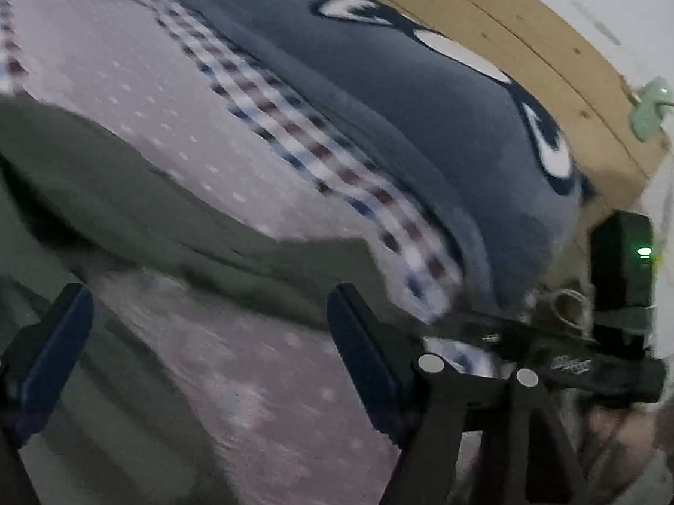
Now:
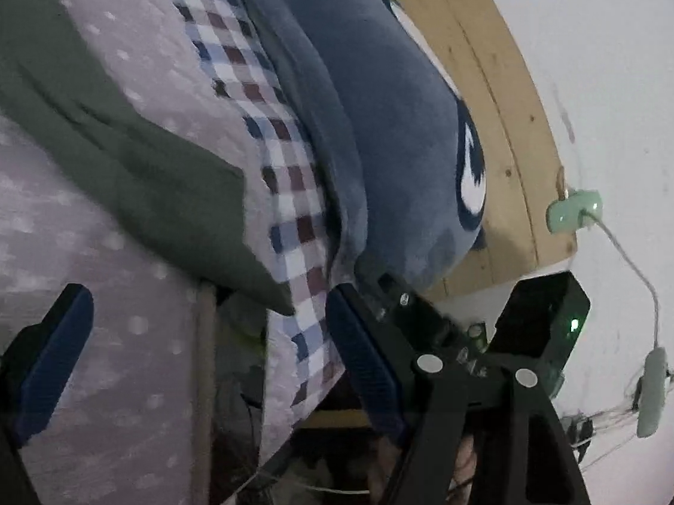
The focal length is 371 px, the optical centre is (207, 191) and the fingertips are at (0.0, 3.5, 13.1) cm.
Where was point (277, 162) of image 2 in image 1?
[392, 225]
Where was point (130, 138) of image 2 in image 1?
[275, 265]
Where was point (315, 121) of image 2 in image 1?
[406, 174]
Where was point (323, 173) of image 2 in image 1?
[433, 214]
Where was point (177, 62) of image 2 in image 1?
[280, 181]
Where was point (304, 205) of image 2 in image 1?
[427, 248]
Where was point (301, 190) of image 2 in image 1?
[419, 237]
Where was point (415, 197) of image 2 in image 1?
[507, 194]
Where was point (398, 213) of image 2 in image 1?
[500, 217]
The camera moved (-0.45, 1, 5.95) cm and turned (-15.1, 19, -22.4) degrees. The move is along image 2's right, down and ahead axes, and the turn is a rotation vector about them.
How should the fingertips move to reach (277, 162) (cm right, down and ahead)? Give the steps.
Match in image 1: (392, 225)
Lens distortion: too large to triangulate
Depth ≈ 31.6 cm
Right of the camera = (x - centre x) * depth / focal length = (277 - 207) * 31.6 / 371 = 6.0 cm
Down from the camera = (y - centre y) * depth / focal length = (162 - 191) * 31.6 / 371 = -2.5 cm
Offset = (right, down, depth) - fingertips = (6.0, -2.5, 31.6) - (0.0, 3.5, 13.1) = (6.0, -6.0, 18.5) cm
Is that point where the fingertips would close? no
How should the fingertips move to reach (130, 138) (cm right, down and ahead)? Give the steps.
Match in image 1: (275, 265)
Lens distortion: too large to triangulate
Depth ≈ 18.8 cm
Right of the camera = (x - centre x) * depth / focal length = (130 - 207) * 18.8 / 371 = -3.9 cm
Down from the camera = (y - centre y) * depth / focal length = (138 - 191) * 18.8 / 371 = -2.7 cm
Offset = (right, down, depth) - fingertips = (-3.9, -2.7, 18.8) - (0.0, 3.5, 13.1) = (-3.9, -6.2, 5.7) cm
Is that point where the fingertips would close? no
